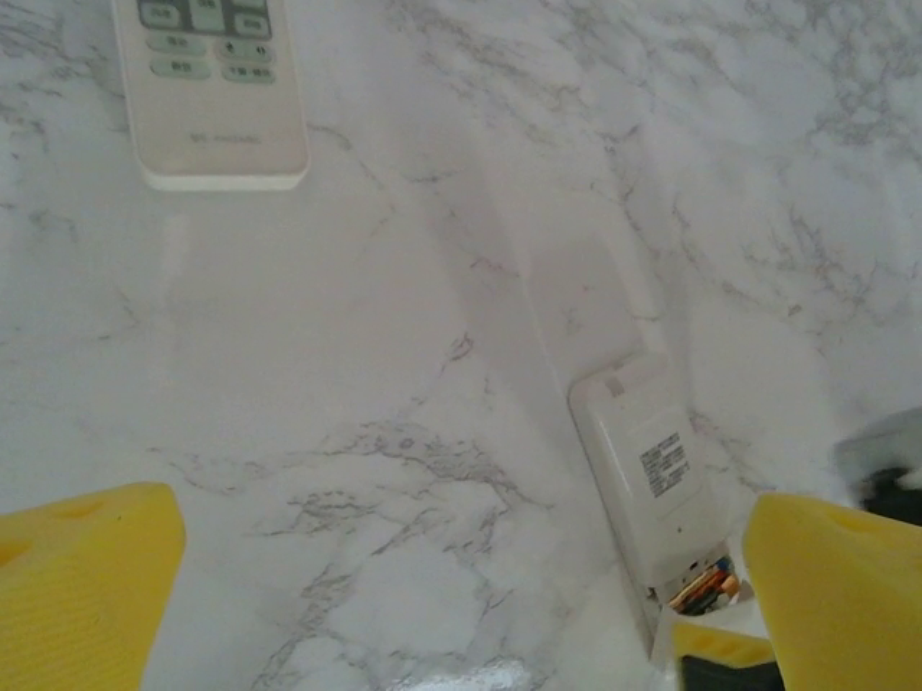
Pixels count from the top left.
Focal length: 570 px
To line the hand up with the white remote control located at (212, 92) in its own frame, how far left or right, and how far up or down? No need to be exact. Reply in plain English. Aligning the claw with the white remote control located at (212, 92) in the gripper frame takes 8 cm left and 5 cm up.
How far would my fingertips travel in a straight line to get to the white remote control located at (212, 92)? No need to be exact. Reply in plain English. The distance separating the white remote control located at (212, 92) from the fingertips is 16 cm.
